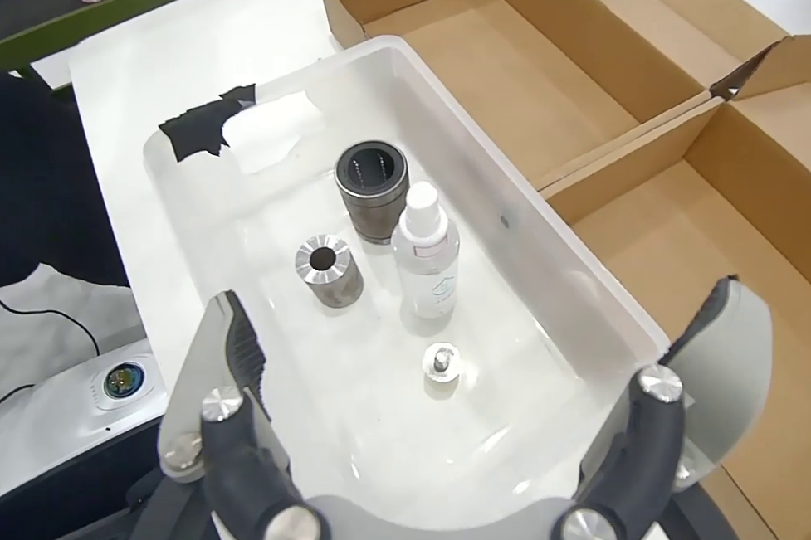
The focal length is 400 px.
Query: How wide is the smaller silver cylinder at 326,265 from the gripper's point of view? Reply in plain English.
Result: The real-world width of the smaller silver cylinder at 326,265 is close to 4 cm.
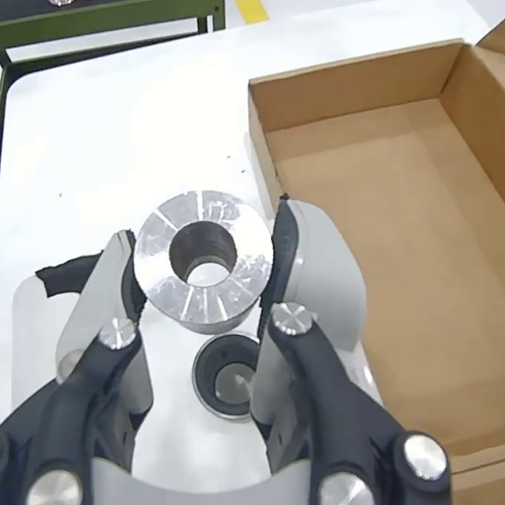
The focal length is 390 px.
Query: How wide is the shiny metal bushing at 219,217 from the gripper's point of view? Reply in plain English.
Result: The real-world width of the shiny metal bushing at 219,217 is close to 4 cm.
